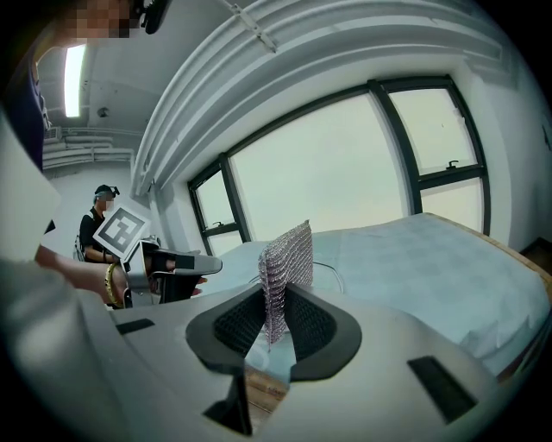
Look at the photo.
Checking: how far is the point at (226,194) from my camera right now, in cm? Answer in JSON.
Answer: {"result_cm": 162.6}
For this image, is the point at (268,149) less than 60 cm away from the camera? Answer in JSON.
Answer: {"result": false}
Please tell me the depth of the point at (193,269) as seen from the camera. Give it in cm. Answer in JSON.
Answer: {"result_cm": 16.3}
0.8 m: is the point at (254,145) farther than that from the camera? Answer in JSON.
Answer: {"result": true}
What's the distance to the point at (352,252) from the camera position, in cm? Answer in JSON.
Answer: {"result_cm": 45.2}
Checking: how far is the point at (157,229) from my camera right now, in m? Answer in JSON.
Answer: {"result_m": 1.902}
